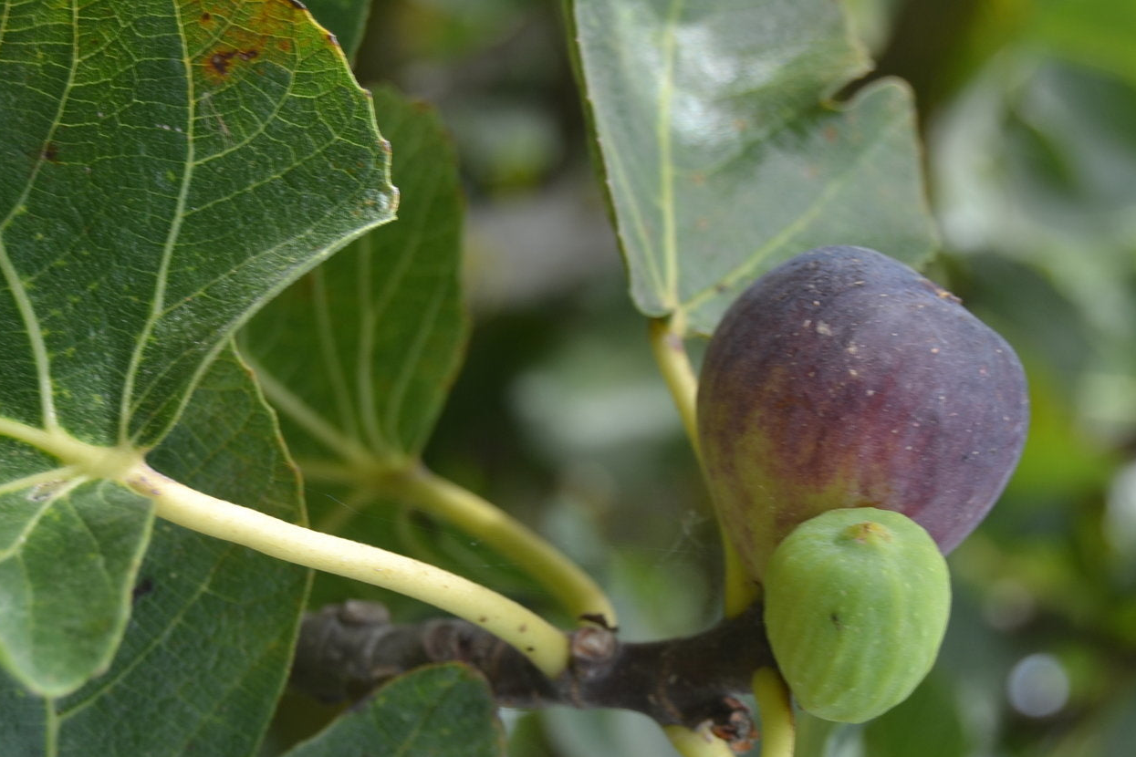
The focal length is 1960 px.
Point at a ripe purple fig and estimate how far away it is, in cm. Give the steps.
Location: (856, 400)
Edges: (699, 403), (1027, 398)
Size in pixels = sqrt((1027 - 699)^2 + (403 - 398)^2) = 328 px
True size: about 4.5 cm
Distance from the camera = focal length * true size / size in pixels = 1960 * 4.5 / 328 = 26.9 cm
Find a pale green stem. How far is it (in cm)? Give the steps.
Location: (353, 565)
Edges: (122, 476), (566, 644)
Size in pixels = sqrt((566 - 122)^2 + (644 - 476)^2) = 475 px
True size: about 6.3 cm
Distance from the camera = focal length * true size / size in pixels = 1960 * 6.3 / 475 = 26.0 cm
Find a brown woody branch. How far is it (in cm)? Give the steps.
Location: (515, 679)
Edges: (298, 648), (768, 662)
Size in pixels = sqrt((768 - 298)^2 + (662 - 648)^2) = 470 px
True size: about 7.0 cm
Distance from the camera = focal length * true size / size in pixels = 1960 * 7.0 / 470 = 29.2 cm
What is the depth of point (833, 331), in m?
0.264
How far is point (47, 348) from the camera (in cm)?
26.2
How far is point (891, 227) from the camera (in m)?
0.347
